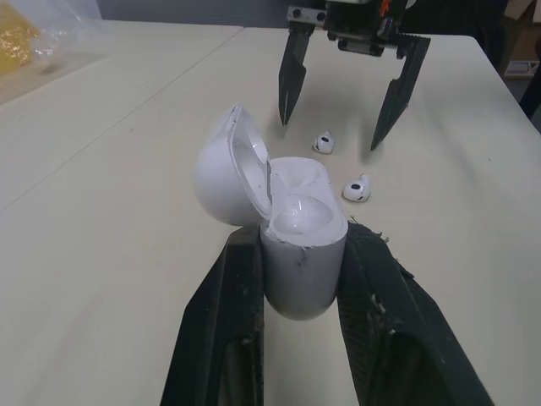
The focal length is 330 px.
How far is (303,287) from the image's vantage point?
7.7cm

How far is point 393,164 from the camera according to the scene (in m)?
0.262

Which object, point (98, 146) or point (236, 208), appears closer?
point (236, 208)

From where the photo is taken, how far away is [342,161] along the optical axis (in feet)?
0.875

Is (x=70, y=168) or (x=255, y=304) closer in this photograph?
(x=255, y=304)

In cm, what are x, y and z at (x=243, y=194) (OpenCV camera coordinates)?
(-0.7, -0.2, 8.0)

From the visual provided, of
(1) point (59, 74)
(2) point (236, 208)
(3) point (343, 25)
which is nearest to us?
(2) point (236, 208)

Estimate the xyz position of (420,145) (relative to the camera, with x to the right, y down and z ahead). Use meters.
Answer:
(0.127, -0.050, 0.282)

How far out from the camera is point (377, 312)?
0.203ft

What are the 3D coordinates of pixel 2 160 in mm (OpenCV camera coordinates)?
(-235, -38, 286)

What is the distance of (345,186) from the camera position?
23.5 centimetres

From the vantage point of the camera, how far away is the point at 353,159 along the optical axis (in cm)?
26.8

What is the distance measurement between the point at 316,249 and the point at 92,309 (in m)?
0.154

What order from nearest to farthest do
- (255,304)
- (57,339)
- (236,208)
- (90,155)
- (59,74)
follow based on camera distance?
(255,304) → (236,208) → (57,339) → (90,155) → (59,74)

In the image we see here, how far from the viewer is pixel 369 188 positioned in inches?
9.22

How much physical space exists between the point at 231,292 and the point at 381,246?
3.5 centimetres

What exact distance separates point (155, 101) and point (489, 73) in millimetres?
399

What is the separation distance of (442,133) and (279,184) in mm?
261

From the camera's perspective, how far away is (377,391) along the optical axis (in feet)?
0.214

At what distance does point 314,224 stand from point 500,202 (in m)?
0.210

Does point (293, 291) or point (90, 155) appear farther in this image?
point (90, 155)

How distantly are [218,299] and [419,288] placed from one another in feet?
0.132

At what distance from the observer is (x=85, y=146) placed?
300mm
